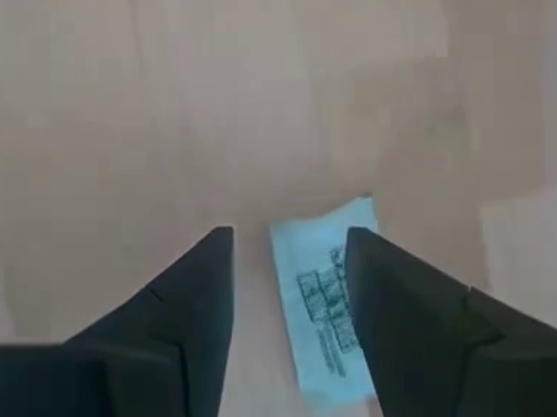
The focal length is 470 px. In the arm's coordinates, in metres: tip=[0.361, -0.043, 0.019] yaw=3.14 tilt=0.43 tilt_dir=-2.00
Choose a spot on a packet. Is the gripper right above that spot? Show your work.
Packet: pixel (322, 309)
Where the gripper would land: (259, 247)
Error right in the image ≈ 0.018 m
Error up in the image ≈ -0.018 m
Image right, in the arm's axes = (cos(yaw), sin(yaw)) = (cos(3.14), sin(3.14)) = (-1.000, 0.002)
Image up, in the arm's axes = (-sin(yaw), cos(yaw)) = (-0.002, -1.000)
Move = error right × image right + error up × image up = 0.018 × (-1.000, 0.002) + (-0.018) × (-0.002, -1.000) = (-0.018, 0.018) m
New position = tip + move = (0.361, -0.043) + (-0.018, 0.018) = (0.343, -0.025) m
Distance to move = √((-0.018)² + 0.018²) = 0.025 m
Lined up (within 0.02 m)? 0.025 ≥ 0.02, so no
